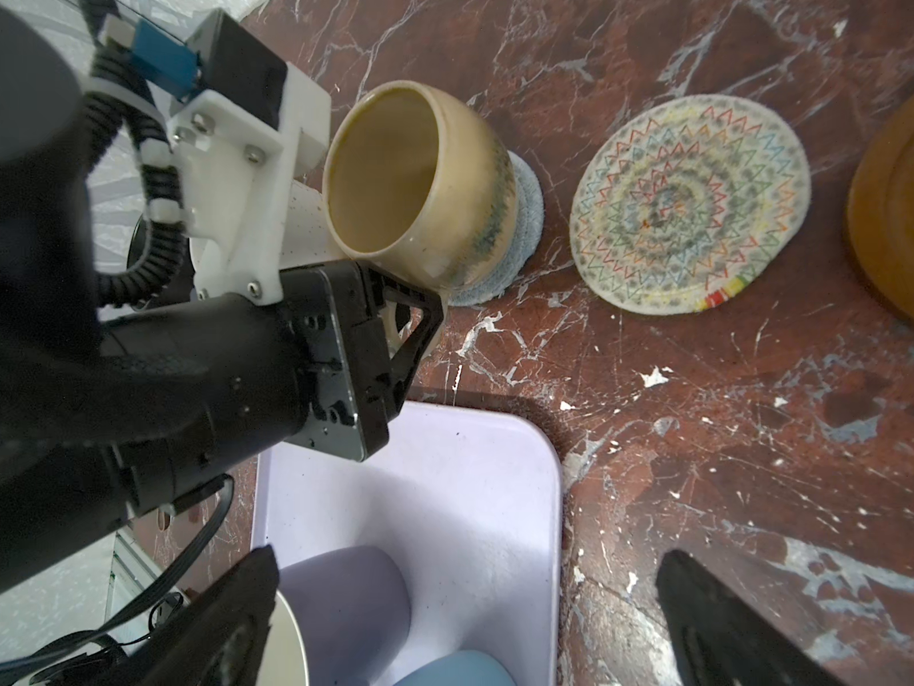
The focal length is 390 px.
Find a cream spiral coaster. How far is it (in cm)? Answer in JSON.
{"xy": [690, 202], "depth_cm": 19.4}
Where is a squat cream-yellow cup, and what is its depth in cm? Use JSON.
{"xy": [432, 195], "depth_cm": 17.5}
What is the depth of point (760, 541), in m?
0.173
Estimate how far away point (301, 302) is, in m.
0.136
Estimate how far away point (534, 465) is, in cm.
23.3
